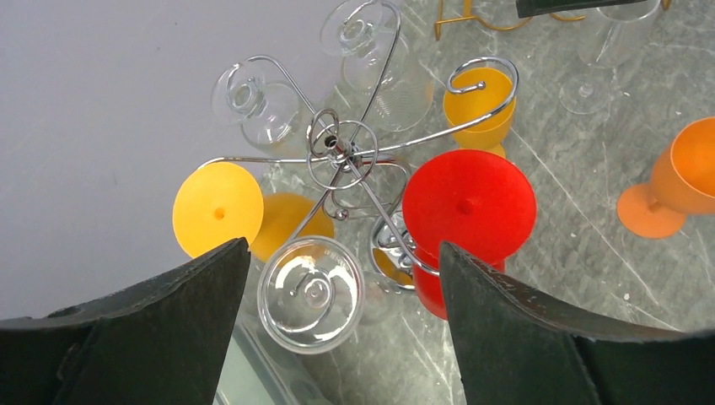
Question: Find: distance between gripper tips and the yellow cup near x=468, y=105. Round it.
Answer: Around 15 inches.

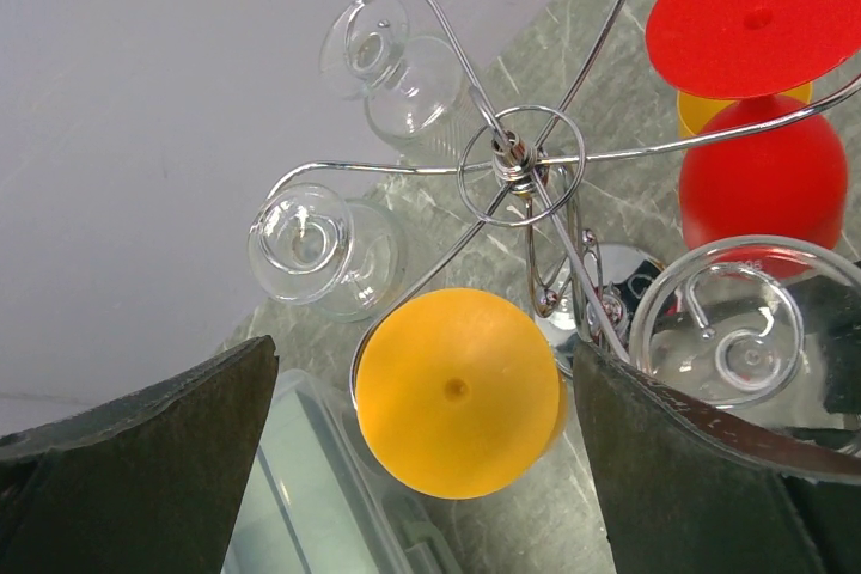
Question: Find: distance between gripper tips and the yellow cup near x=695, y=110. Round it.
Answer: Around 13 inches.

